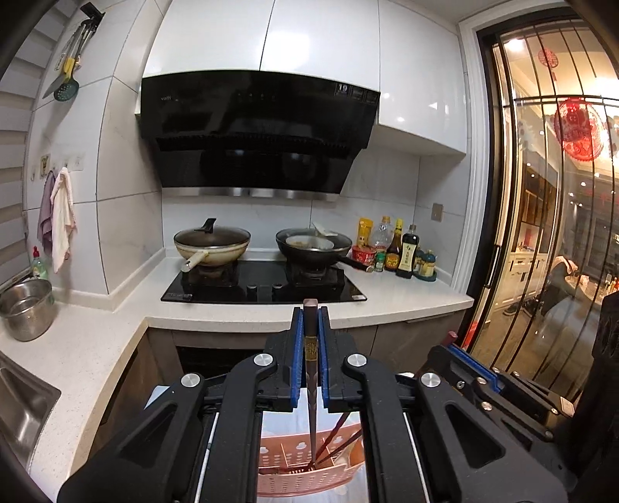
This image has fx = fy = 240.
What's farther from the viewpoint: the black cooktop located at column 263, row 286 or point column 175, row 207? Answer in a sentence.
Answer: Point column 175, row 207 is more distant.
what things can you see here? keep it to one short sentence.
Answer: there's a stove with two pans, a range hood, white cabinets, some bottles, a metal pot, a sink, hanging cloths, utensils and a pink basket.
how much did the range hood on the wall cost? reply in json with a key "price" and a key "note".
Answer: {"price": null, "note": "can't tell the price from the photo"}
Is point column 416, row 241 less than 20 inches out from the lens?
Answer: No.
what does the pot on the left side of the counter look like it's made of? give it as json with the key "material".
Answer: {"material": "metal, probably stainless steel"}
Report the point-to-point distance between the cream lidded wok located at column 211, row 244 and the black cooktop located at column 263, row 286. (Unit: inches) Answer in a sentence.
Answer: It's about 10.1 inches.
